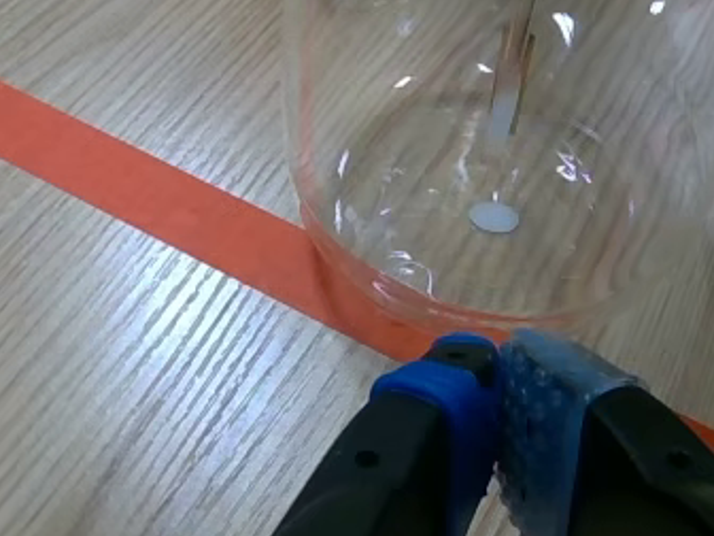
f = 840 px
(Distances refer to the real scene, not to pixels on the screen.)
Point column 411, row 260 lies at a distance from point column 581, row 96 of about 3 inches.
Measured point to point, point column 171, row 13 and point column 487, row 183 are 4 inches apart.
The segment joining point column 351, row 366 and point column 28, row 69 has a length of 5 inches.
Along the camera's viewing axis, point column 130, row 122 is 9 inches out.
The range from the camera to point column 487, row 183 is 8 inches.
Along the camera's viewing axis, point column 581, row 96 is 9 inches out.
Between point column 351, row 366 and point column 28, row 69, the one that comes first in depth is point column 351, row 366.
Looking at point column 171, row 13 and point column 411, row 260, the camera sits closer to point column 411, row 260.
